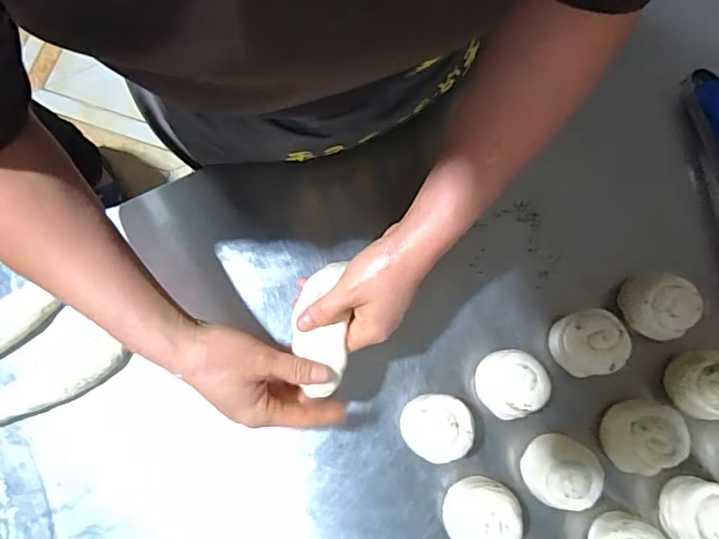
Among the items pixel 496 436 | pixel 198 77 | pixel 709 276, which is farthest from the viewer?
pixel 709 276

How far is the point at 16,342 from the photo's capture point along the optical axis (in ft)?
1.595

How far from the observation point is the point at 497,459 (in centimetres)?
50.9

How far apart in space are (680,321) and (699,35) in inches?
19.44

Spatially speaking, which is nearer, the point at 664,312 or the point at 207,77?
the point at 207,77

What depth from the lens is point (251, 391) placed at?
377 millimetres

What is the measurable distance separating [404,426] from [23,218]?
1.169ft

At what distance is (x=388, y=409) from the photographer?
508mm

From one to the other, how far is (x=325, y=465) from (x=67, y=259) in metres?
0.300

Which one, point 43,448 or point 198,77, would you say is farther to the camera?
point 43,448

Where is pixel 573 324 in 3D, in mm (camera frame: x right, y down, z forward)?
(191, 48, 486)

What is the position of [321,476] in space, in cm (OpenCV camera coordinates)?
(-3.8, 19.5, 49.6)

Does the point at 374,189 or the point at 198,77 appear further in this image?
the point at 374,189

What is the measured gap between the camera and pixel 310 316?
1.344ft

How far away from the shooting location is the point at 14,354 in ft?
1.621

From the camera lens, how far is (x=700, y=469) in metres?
0.539

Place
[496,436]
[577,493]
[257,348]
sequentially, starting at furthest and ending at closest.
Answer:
[496,436], [577,493], [257,348]

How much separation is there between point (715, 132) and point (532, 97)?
1.045 ft

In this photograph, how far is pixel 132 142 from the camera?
123.1 cm

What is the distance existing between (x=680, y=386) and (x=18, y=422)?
619 mm

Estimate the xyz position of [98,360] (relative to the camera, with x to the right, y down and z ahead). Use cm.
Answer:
(-25.1, 8.6, 47.8)

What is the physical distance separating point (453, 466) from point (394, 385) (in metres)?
0.094

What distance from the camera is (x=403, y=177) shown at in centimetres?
60.0
